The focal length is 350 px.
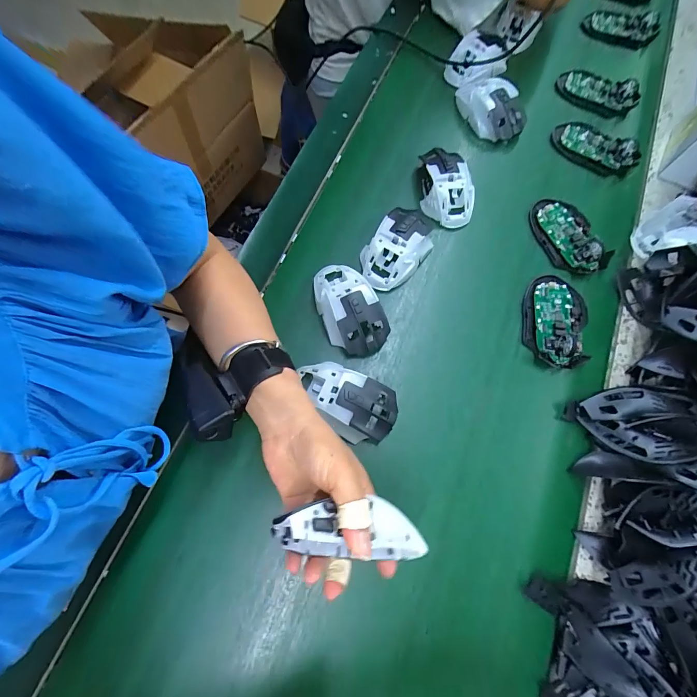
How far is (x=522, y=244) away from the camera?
45.0cm

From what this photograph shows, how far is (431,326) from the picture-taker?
415mm

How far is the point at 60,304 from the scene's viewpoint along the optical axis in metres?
0.183

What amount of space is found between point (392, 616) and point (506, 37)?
2.611ft

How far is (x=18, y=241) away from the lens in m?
0.164

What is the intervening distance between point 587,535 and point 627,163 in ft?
1.578

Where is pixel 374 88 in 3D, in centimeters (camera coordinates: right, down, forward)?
(4.1, -41.1, 55.9)

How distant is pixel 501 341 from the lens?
16.17 inches

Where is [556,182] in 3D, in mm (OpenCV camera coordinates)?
(285, -227, 485)

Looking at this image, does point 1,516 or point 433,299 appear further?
point 433,299

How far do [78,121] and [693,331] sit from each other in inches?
20.86

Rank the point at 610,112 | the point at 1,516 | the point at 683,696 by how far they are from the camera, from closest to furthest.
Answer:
the point at 1,516 < the point at 683,696 < the point at 610,112

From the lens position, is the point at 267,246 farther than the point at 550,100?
No

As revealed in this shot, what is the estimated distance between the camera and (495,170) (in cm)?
49.2

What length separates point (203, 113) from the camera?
2.898 feet

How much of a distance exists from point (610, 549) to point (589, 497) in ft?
0.148

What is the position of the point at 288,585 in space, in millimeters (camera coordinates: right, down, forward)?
(-56, 218, 326)

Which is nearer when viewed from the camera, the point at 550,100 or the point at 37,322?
the point at 37,322

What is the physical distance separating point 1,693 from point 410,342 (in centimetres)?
48.1

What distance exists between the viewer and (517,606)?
0.327 m

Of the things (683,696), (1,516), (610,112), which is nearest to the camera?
(1,516)

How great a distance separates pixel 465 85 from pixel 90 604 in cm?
76.8

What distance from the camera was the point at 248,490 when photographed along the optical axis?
0.344 meters
